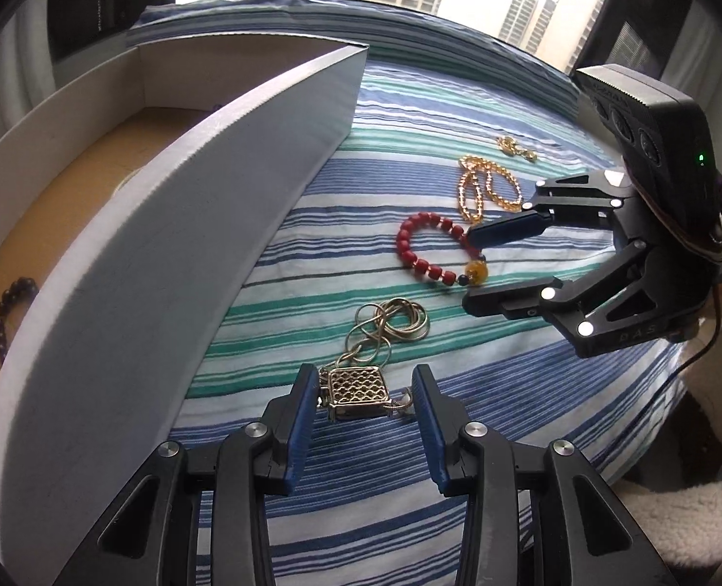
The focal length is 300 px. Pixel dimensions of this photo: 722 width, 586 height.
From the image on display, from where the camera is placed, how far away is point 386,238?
212 mm

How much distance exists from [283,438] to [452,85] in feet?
2.155

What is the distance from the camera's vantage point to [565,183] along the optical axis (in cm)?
16.3

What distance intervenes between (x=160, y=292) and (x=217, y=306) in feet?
0.183

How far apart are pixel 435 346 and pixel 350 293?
0.061 metres

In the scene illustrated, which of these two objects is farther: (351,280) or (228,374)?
(351,280)

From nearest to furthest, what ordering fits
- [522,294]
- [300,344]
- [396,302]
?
[522,294], [300,344], [396,302]

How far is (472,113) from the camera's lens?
16.24 inches

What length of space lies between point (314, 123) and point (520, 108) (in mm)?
619

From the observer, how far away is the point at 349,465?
5.07 inches

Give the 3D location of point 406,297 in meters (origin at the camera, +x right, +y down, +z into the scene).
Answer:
(0.029, 0.003, 0.189)

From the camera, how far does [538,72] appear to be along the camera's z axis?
1.822 feet

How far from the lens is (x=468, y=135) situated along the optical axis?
35.2 centimetres

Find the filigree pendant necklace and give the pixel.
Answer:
(359,392)

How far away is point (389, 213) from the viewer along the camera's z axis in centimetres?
22.8

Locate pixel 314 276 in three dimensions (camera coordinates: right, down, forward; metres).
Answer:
(-0.029, -0.010, 0.183)

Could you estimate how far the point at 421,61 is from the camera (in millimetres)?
521

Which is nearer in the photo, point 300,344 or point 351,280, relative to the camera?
point 300,344
